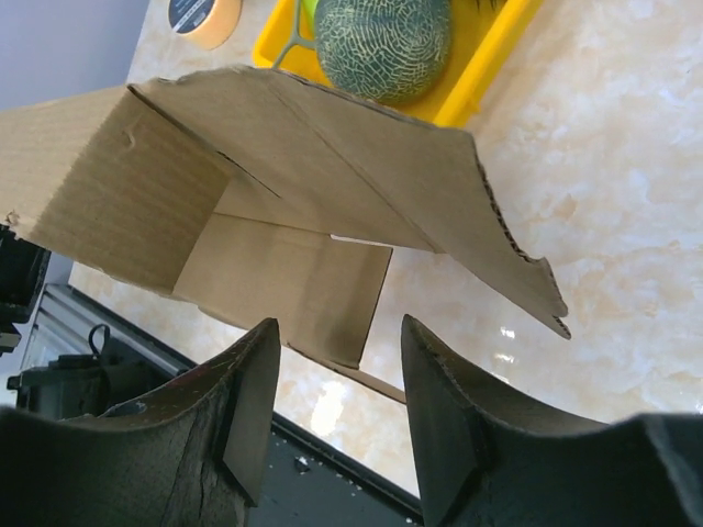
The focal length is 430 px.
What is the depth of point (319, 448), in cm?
43.4
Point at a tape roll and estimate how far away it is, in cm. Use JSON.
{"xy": [205, 22], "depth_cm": 54.4}
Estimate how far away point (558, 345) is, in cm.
33.9
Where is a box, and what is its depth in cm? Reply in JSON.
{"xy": [203, 187], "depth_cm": 13.3}
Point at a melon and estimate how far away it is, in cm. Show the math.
Position in the image: (381, 48)
Edges: (316, 52), (448, 52)
Apparent span = 448 - 316 = 132 px
True span: about 11.0 cm
Depth = focal length * true span / apparent span = 430 * 11.0 / 132 = 35.8 cm
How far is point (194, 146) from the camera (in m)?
0.128
